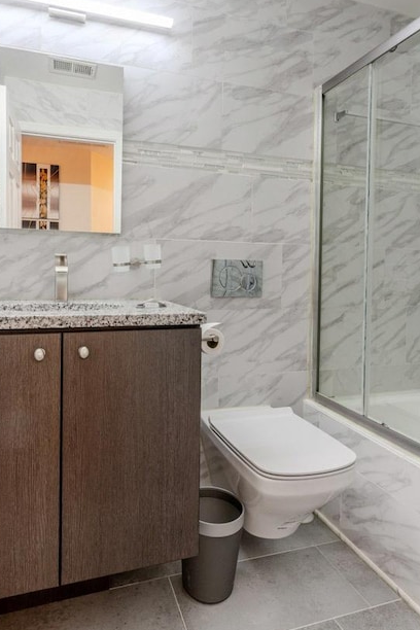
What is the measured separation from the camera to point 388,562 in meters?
1.65

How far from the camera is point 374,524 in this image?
1717 mm

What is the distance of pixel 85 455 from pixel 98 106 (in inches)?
49.6

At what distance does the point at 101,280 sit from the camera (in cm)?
169

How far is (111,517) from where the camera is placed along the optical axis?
4.06 feet

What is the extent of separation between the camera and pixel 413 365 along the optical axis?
211 cm

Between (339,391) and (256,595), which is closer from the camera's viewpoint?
(256,595)

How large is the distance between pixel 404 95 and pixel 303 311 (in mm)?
1093

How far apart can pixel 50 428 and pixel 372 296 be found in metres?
1.52

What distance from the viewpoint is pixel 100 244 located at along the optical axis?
1.67 meters

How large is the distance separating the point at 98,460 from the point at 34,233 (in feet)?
2.88

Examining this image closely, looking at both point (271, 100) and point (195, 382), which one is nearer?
point (195, 382)

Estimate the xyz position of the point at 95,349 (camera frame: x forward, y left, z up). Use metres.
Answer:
(1.16, 0.32, -0.09)

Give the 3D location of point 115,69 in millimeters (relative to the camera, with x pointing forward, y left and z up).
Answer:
(1567, 374, 976)

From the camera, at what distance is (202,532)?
1.44m

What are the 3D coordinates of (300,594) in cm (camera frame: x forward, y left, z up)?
(156, -29, -92)

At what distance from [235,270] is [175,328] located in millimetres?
727

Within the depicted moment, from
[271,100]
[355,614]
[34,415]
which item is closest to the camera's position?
[34,415]

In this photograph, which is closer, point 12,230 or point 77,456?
point 77,456

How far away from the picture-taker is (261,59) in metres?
1.85

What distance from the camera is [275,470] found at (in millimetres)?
1364

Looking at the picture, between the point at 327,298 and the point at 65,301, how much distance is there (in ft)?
4.01

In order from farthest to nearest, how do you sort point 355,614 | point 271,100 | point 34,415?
point 271,100 → point 355,614 → point 34,415
